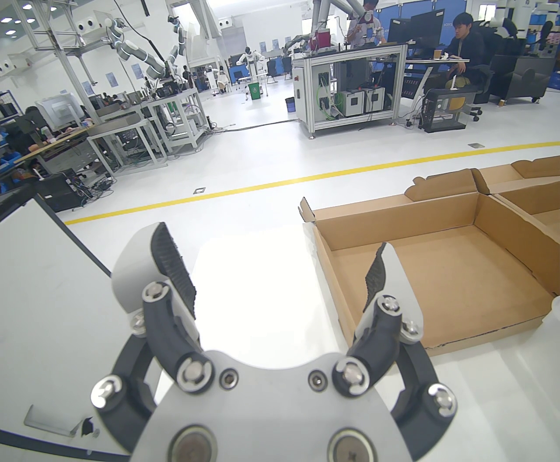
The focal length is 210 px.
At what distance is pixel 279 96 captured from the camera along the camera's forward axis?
17.961ft

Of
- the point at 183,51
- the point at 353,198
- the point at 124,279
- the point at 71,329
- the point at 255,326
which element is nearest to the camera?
the point at 124,279

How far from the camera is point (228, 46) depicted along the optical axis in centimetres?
593.6

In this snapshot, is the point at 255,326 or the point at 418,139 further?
the point at 418,139

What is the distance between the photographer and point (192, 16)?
17.141ft

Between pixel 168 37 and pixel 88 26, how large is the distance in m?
1.52

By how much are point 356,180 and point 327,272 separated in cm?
183.5

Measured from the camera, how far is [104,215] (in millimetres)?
2278

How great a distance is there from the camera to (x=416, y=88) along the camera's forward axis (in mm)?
2547

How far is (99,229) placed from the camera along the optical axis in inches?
81.91

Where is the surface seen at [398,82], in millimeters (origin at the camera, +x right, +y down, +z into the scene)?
(1625, -1946, 2574)

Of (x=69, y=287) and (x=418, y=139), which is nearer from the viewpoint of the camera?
(x=69, y=287)

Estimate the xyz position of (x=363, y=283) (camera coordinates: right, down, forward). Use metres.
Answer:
(0.147, 0.081, 0.337)

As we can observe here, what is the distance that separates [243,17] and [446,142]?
631.0 centimetres

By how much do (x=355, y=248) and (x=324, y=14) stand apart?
3545 mm

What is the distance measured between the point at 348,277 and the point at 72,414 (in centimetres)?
62.7

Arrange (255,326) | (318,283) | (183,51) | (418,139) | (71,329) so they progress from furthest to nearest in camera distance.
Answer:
1. (183,51)
2. (418,139)
3. (71,329)
4. (318,283)
5. (255,326)

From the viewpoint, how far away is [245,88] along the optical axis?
6599mm

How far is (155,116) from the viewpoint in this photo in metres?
3.23

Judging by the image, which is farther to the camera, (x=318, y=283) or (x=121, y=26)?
(x=121, y=26)

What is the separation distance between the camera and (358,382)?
0.06 metres

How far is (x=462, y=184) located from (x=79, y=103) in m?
5.16

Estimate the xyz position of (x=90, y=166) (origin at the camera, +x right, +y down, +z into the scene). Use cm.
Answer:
(-326.2, -119.3, 357.3)
